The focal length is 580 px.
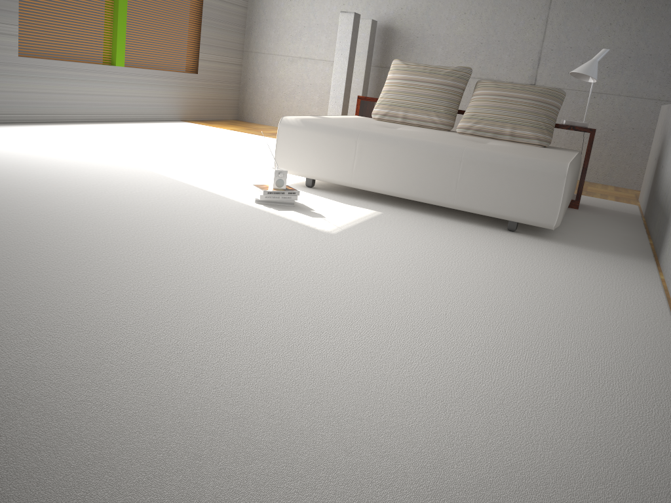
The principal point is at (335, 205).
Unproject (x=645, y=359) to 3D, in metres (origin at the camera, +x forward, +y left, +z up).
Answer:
(2.13, -1.14, -0.57)

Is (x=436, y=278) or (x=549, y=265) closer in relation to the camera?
(x=436, y=278)

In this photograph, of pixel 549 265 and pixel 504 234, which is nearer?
pixel 549 265

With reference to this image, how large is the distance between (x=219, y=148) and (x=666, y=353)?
467 centimetres

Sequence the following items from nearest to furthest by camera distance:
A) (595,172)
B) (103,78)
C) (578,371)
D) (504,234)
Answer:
(578,371) < (504,234) < (103,78) < (595,172)

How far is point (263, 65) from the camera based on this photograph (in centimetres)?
901

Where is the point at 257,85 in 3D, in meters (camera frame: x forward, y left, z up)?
(9.10, 1.22, 1.88)

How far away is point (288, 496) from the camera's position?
121 cm

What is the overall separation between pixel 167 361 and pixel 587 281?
2.22 metres

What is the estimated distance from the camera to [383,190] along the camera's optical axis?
4184 millimetres

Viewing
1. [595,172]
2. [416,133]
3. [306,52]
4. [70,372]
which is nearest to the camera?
[70,372]

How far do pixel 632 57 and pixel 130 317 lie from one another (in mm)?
6833

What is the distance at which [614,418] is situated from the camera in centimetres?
169

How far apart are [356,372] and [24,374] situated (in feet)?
2.99

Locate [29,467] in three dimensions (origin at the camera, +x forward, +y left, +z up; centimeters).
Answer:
(119, 63, -54)

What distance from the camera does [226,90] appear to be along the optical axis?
8.94 meters

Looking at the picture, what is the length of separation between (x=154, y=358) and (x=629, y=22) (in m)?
7.02

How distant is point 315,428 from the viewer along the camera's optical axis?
1.45 m

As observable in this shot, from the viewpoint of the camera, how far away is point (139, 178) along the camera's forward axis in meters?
4.07

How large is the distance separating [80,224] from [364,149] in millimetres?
2050

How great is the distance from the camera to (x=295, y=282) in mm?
2441

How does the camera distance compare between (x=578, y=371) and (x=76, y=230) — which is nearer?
(x=578, y=371)

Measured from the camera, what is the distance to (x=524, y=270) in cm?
306
